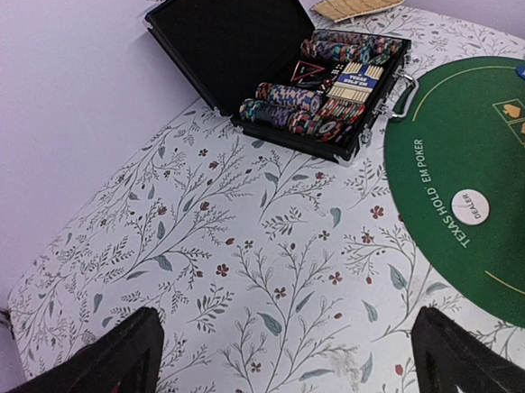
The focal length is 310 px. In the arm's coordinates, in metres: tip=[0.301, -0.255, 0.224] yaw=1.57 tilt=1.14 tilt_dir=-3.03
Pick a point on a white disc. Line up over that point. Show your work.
White disc: at (470, 205)
Going straight down, the gripper lands at: (337, 363)
Gap right in the picture ≈ 0.172 m
Gap up in the picture ≈ 0.150 m
Picture right, in the arm's axes = (cos(yaw), sin(yaw)) = (cos(1.57), sin(1.57)) = (0.001, 1.000)
Picture up, in the arm's axes = (-sin(yaw), cos(yaw)) = (-1.000, 0.001)
Move = gap right × picture right + gap up × picture up = 0.172 × (0.001, 1.000) + 0.150 × (-1.000, 0.001) = (-0.150, 0.172) m
Target = tip + move = (0.301, -0.255) + (-0.150, 0.172) = (0.151, -0.083) m
Distance to move = √((-0.150)² + 0.172²) = 0.228 m
Lined up to begin with (within 0.02 m)? 0.228 ≥ 0.02, so no
